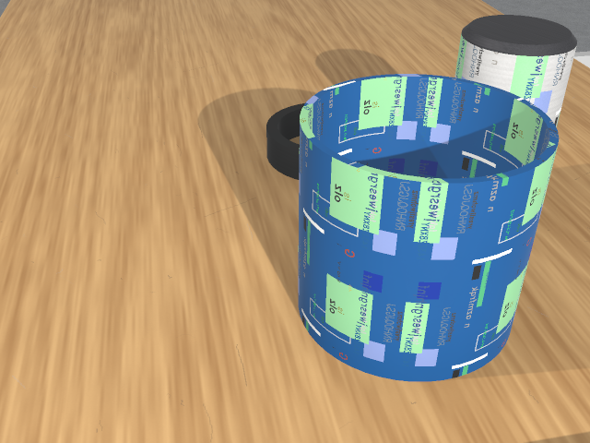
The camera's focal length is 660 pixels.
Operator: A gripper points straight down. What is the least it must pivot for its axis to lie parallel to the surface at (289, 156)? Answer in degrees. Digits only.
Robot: 0
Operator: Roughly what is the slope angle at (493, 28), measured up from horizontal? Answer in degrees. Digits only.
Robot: 0
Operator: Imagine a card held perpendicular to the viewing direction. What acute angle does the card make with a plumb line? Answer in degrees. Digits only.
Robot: 33
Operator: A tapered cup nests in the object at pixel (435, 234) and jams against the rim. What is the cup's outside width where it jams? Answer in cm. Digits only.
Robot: 11
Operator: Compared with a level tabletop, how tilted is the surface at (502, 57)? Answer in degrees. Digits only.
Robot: 89
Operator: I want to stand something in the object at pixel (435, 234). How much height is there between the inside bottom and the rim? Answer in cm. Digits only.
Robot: 11
